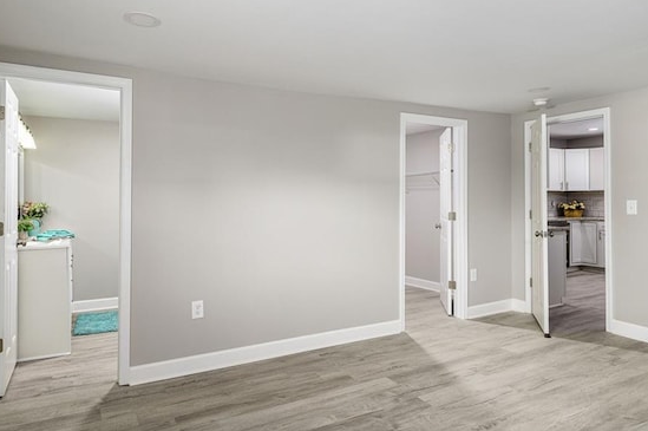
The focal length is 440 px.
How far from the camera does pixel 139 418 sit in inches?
104

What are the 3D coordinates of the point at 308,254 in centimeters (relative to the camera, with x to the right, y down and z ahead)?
(-13, 34, 386)

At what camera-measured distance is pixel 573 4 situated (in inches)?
83.4

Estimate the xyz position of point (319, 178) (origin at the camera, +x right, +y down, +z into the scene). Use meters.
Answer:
(-0.04, -0.33, 3.90)

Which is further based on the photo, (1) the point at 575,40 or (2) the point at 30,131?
(2) the point at 30,131

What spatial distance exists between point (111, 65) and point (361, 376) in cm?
284

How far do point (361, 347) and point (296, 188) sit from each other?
1.50m

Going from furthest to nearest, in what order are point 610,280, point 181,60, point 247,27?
1. point 610,280
2. point 181,60
3. point 247,27

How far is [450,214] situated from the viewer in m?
4.87

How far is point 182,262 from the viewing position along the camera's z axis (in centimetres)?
331

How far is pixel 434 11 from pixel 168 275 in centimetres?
251

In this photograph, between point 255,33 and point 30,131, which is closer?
point 255,33

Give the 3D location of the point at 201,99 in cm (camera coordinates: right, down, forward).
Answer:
(-95, -89, 336)

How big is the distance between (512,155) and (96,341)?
479cm

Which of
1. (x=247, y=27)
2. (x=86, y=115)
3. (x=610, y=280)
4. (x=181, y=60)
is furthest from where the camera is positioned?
(x=86, y=115)

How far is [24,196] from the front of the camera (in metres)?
5.10

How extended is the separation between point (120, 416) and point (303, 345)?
5.06 feet

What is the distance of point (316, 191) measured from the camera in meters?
3.89

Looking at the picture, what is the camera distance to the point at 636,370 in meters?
3.28

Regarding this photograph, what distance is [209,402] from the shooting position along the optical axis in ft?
9.36

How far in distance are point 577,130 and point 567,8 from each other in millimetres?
6086

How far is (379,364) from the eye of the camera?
11.4 feet

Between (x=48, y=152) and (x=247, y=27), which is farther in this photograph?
(x=48, y=152)
